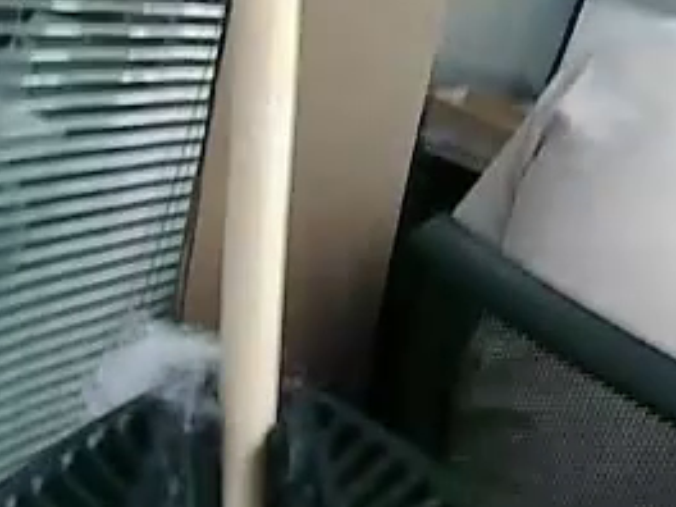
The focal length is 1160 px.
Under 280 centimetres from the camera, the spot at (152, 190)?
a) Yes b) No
a

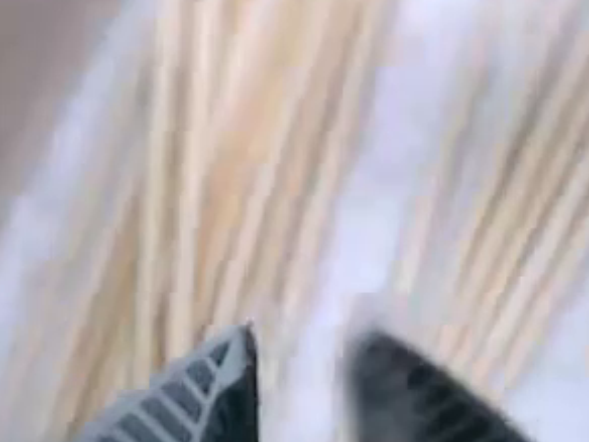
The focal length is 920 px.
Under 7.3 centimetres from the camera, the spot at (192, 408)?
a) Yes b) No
b

